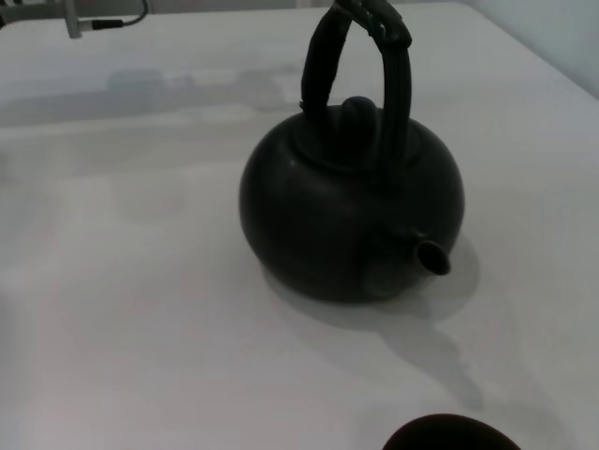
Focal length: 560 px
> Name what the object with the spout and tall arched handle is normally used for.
Brewing and pouring tea
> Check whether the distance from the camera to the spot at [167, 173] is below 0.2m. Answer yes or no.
no
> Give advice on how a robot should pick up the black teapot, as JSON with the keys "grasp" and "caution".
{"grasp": "close the gripper around the top of the arched handle and lift straight up", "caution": "keep it level so nothing spills from the spout and the lid stays on"}
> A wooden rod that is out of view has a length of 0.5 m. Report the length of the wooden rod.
The wooden rod is 0.5 m long.
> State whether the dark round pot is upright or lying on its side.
Upright
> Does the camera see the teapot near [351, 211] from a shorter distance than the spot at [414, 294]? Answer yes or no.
yes
